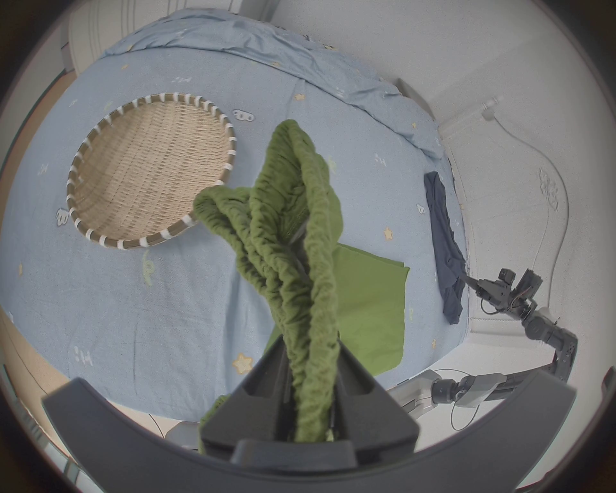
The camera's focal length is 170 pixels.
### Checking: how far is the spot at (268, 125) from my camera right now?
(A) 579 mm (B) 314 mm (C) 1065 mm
(B) 314 mm

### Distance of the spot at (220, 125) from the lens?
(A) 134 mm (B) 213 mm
(B) 213 mm

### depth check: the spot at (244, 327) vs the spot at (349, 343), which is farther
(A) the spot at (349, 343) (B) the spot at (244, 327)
(A) the spot at (349, 343)

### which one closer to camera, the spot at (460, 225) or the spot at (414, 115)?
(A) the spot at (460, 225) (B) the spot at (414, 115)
(B) the spot at (414, 115)

